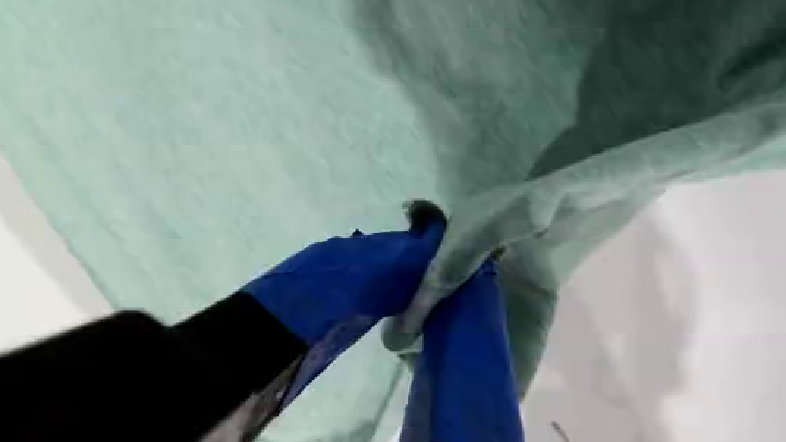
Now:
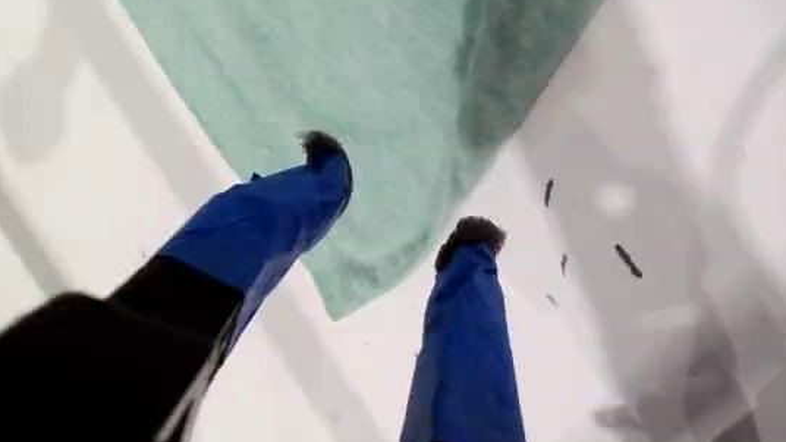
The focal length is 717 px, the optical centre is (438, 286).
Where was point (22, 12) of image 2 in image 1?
out of view
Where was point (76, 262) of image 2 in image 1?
out of view
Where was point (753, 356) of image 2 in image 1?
out of view
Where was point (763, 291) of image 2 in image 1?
out of view
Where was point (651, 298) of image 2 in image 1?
out of view
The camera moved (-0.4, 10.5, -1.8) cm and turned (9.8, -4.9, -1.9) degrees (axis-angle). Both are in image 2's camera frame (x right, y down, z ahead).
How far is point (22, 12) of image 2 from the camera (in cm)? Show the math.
In image 1: out of view, so can't triangulate
Estimated depth ≈ 37.0 cm
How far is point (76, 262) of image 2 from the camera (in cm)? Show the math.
In image 1: out of view, so can't triangulate
Estimated depth ≈ 42.4 cm
